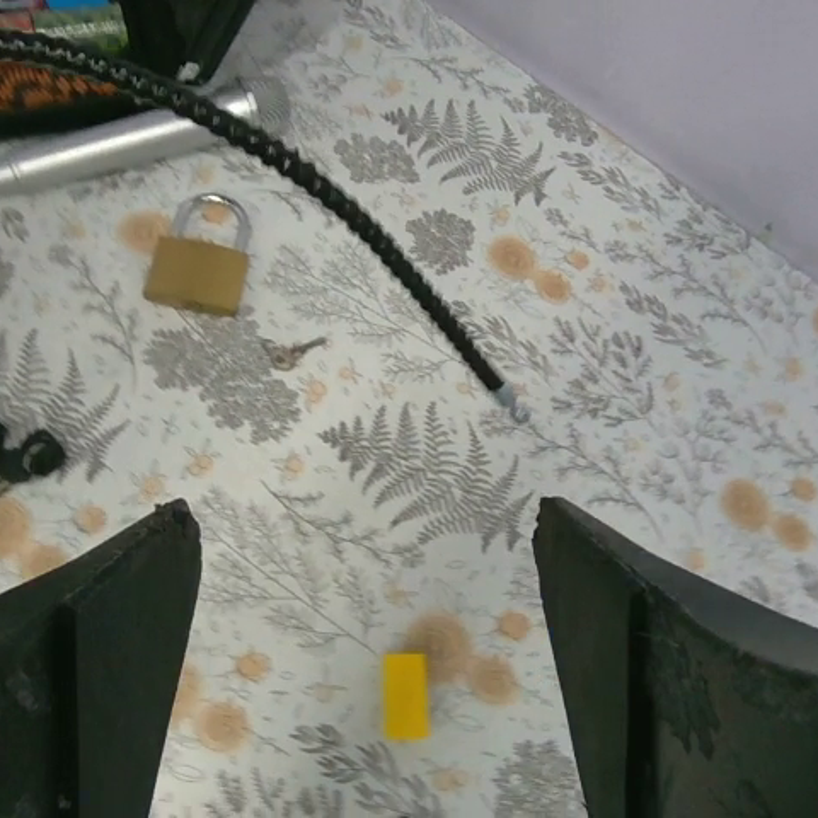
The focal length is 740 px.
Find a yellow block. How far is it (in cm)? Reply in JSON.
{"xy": [406, 694], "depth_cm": 45.3}
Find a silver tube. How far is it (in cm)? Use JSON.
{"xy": [109, 152], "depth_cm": 54.6}
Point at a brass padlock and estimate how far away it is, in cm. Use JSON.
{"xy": [198, 266], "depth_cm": 53.4}
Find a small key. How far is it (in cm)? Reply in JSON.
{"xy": [288, 351], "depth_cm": 53.8}
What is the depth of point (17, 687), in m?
0.072
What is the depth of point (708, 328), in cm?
61.0
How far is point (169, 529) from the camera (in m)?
0.124
